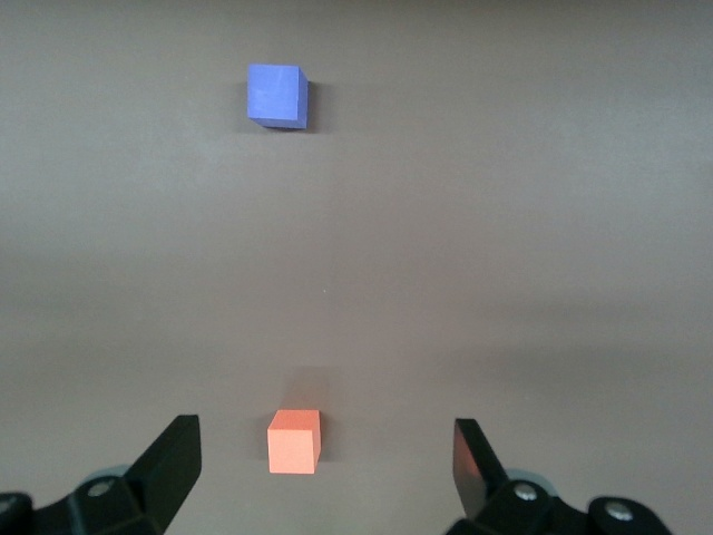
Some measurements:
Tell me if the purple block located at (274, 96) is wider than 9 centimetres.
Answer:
nope
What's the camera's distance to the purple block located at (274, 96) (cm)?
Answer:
49.6
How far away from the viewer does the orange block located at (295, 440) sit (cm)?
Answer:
56.7
